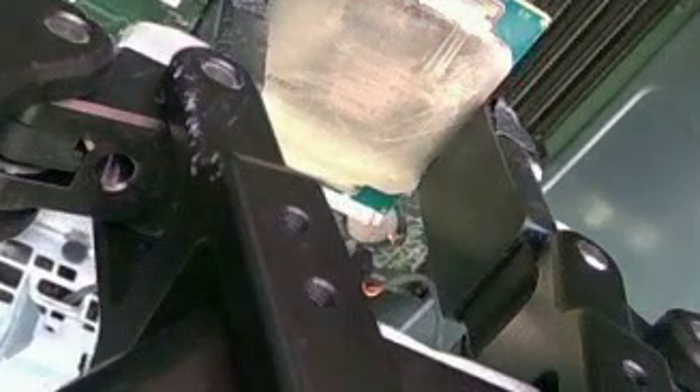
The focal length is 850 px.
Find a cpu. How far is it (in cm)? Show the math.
Pixel: (384, 52)
Edges: (269, 1), (465, 116)
Size in the image = √((465 − 269)² + (116 − 1)²) = 227 px
Physical size ≈ 4.0 cm
Depth = focal length × physical size ÷ size in the image = 850 × 4.0 ÷ 227 = 15.0 cm
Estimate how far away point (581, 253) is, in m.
0.120
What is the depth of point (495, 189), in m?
0.137
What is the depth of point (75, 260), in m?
0.351
